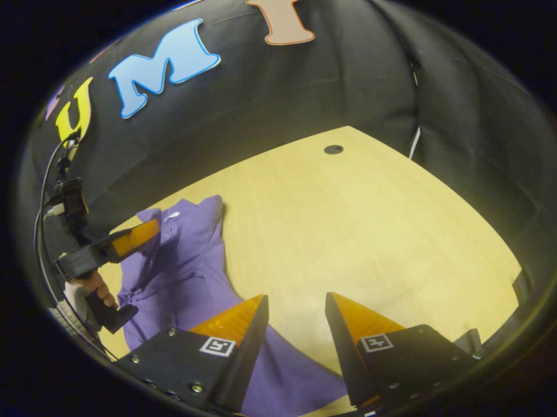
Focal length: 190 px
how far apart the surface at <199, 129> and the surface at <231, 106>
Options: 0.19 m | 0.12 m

0.12 m

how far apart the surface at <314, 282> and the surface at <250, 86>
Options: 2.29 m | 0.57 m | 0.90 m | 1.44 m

0.57 m

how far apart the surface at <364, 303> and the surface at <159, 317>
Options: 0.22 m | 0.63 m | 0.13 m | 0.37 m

0.37 m

